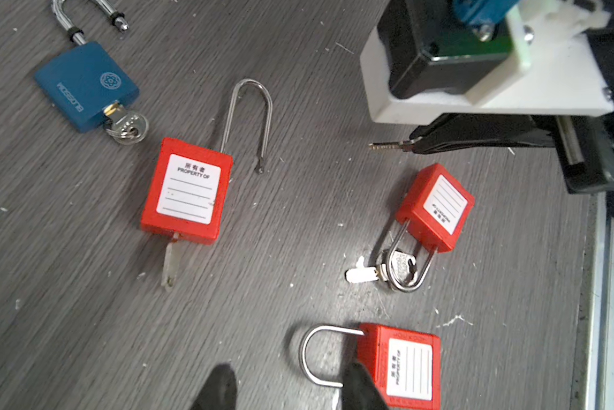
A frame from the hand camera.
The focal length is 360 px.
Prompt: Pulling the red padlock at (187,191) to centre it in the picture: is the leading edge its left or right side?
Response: right

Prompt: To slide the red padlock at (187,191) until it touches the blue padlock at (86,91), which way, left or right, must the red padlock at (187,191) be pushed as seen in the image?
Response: left

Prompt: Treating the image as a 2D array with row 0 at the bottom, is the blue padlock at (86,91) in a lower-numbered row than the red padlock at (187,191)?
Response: no

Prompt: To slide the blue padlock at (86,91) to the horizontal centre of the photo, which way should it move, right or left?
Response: right

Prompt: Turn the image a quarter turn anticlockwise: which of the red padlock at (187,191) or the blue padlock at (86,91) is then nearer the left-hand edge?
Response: the blue padlock

